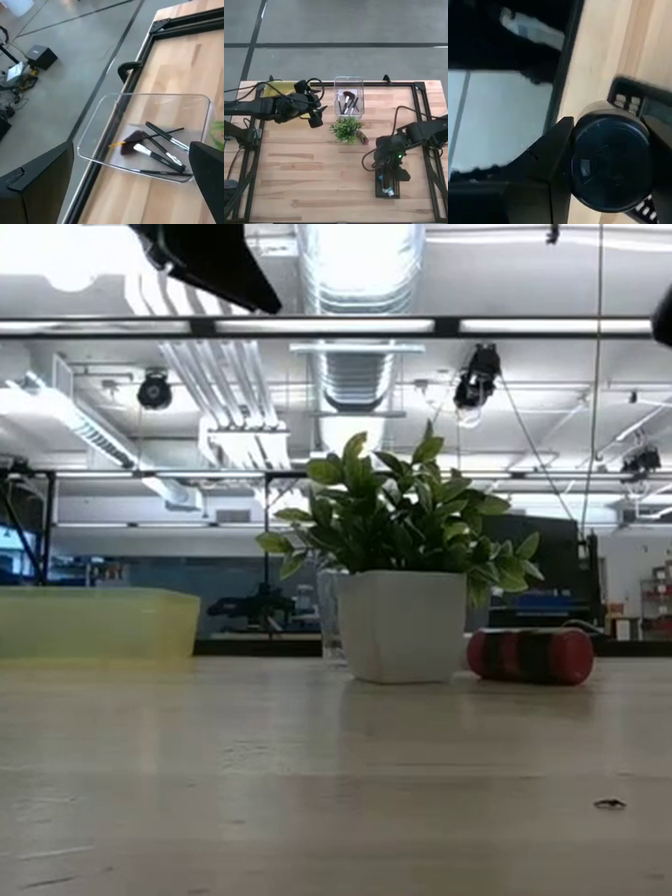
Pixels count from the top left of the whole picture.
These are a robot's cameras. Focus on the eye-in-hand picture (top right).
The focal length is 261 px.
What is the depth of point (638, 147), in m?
0.081
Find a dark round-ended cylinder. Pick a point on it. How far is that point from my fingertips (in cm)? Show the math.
Where the fingertips would meet: pixel (612, 130), depth ≈ 10.9 cm
Dark round-ended cylinder: pixel (608, 161), depth ≈ 8.0 cm
Forward = object depth − fingertip depth = 8.0 − 10.9 = -2.9 cm
Right of the fingertips ≈ -0.4 cm
Down from the fingertips ≈ 0.5 cm
Total distance = √(forward² + right² + down²) = √((-2.9)² + (-0.4)² + 0.5²) = 3.0 cm
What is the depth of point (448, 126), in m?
1.704
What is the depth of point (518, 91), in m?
1.350
